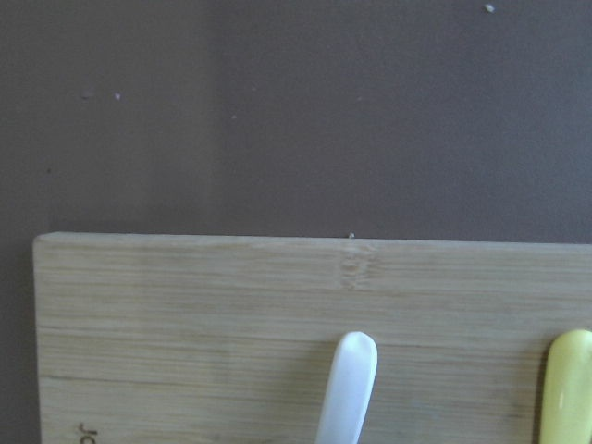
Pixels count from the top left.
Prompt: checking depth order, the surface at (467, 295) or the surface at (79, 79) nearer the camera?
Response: surface at (467, 295)

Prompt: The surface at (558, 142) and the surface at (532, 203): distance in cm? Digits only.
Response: 2.7

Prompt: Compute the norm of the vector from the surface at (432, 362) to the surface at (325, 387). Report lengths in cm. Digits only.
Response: 4.6

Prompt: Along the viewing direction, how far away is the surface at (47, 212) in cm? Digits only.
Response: 20.6

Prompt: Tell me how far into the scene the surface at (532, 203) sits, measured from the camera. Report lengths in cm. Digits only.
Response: 18.3

